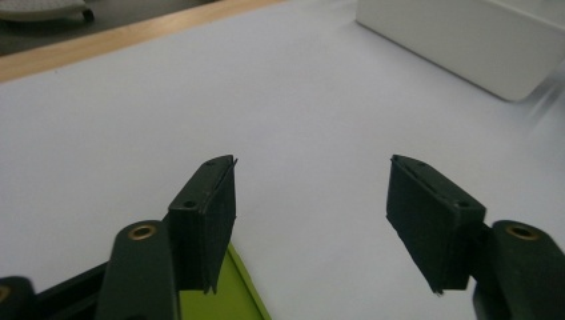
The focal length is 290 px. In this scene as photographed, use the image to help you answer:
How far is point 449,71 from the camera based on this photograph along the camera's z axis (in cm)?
38.5

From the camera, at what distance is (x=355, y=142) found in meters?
0.292

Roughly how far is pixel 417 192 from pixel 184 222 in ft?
0.211

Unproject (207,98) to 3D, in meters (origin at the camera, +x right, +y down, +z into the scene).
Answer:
(-0.082, -0.068, 0.318)

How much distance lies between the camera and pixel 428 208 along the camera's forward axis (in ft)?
0.258

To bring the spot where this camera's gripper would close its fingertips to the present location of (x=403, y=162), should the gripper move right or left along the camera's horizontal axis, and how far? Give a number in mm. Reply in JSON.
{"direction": "right", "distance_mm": 29}

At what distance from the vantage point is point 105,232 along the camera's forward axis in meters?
0.213

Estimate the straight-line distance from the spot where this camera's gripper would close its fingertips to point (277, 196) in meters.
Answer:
0.135

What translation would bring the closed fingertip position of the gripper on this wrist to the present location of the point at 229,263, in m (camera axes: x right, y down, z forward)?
(-0.048, 0.067, 0.093)

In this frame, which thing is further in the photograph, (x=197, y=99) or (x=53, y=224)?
(x=197, y=99)

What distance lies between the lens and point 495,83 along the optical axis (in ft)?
1.146

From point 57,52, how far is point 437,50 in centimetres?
50.2

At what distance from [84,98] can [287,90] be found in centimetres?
21.9

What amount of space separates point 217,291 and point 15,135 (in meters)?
0.242

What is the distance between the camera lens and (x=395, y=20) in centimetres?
40.2

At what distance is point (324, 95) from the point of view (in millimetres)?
337

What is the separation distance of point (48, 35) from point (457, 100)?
72.38 inches

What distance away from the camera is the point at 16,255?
0.649ft

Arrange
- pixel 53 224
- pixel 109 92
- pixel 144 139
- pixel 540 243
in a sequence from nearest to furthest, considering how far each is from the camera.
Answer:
pixel 540 243
pixel 53 224
pixel 144 139
pixel 109 92

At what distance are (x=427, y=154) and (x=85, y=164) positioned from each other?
320mm

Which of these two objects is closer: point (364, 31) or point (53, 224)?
point (53, 224)

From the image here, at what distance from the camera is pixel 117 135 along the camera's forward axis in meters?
0.274

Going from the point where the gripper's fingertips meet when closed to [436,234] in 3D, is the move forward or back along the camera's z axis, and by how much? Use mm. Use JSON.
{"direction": "back", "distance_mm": 37}

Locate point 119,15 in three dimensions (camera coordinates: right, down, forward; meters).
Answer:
(-0.913, -0.810, 1.609)

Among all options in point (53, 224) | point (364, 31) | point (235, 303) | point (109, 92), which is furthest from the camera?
point (364, 31)

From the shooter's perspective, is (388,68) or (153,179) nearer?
(153,179)

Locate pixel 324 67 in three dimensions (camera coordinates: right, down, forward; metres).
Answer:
(0.056, -0.119, 0.374)
